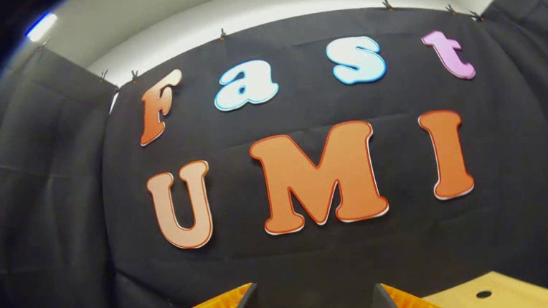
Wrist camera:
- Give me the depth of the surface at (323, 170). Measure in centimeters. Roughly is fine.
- The surface at (323, 170) sits about 71 centimeters away.
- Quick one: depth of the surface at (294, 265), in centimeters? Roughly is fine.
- I'd say 68 centimeters.
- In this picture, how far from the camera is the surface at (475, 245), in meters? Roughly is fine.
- About 0.51 meters.
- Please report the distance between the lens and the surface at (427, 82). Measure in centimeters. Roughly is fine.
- I'd estimate 68 centimeters.
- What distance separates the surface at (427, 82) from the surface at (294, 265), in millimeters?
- About 891 millimeters apart.
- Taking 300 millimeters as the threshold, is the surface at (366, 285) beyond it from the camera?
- Yes
